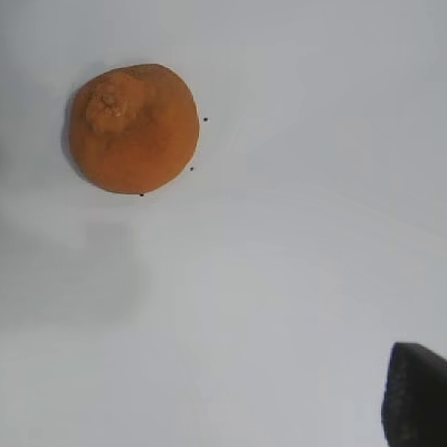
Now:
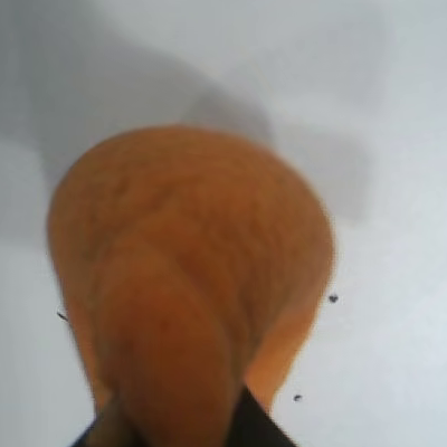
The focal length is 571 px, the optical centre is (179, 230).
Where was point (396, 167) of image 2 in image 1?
out of view
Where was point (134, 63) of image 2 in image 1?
out of view
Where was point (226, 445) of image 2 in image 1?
on the gripper
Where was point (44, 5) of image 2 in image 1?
out of view
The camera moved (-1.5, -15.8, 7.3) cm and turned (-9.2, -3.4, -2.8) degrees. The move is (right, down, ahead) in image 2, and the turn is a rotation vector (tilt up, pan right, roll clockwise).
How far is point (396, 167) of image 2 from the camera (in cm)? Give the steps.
Same point in image 1: out of view, so can't triangulate
Depth: about 23.2 cm
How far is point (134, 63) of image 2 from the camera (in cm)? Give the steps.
Same point in image 1: out of view, so can't triangulate
Depth: about 24.0 cm
